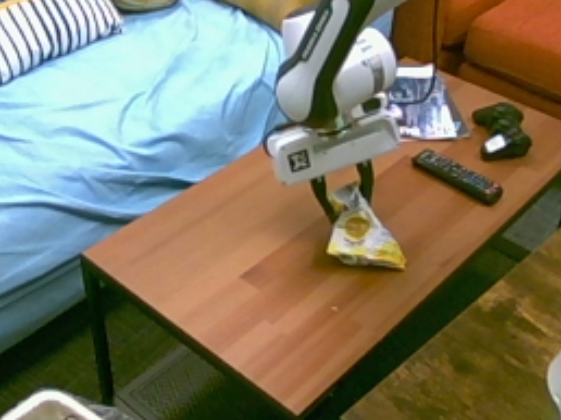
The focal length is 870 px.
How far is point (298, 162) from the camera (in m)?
1.29
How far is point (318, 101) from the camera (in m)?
1.09
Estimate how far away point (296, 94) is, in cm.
110.6
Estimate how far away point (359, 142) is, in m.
1.30
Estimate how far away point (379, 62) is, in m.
1.15
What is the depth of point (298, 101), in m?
1.11
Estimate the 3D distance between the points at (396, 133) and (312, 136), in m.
0.13
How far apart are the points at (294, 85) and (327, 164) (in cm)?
22.7
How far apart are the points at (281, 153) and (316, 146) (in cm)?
5.5
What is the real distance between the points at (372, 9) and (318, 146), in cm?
33.4
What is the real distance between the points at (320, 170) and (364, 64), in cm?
22.4
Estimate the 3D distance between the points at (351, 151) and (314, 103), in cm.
22.5
